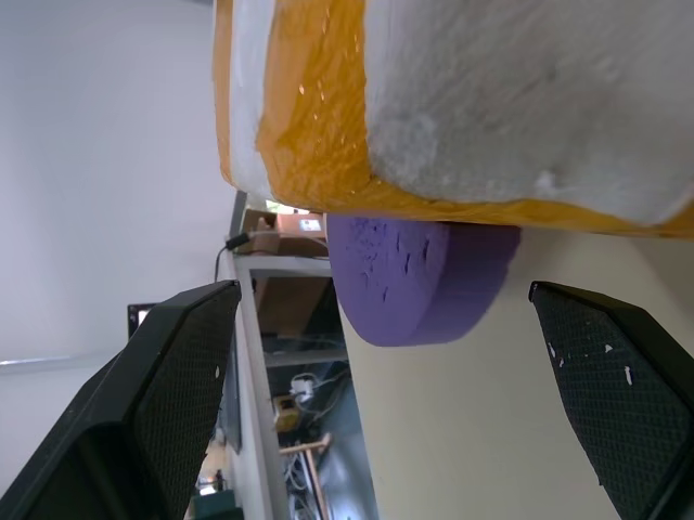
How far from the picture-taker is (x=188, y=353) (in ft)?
0.237

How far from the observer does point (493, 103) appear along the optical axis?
0.063 meters

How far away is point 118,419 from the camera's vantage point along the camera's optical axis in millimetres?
57

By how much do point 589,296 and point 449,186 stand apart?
1.68 inches

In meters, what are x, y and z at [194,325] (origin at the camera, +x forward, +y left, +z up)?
(0.075, 0.027, -0.011)

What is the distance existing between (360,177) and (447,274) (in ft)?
0.168

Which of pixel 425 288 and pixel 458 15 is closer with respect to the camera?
pixel 458 15

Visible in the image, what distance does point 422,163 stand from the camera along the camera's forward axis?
6.4 centimetres

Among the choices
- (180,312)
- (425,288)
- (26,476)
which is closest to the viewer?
(26,476)

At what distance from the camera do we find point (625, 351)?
0.229 feet

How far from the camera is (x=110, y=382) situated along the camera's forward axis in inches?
2.42

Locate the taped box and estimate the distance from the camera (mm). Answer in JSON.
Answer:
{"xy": [487, 98], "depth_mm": 63}

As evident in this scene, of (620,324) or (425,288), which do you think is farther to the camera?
(425,288)

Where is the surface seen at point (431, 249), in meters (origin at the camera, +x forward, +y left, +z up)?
(0.111, -0.022, 0.003)

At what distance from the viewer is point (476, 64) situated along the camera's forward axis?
0.062m

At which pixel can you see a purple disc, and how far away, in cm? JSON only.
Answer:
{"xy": [418, 276], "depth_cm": 11.8}

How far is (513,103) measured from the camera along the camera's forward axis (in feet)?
0.207
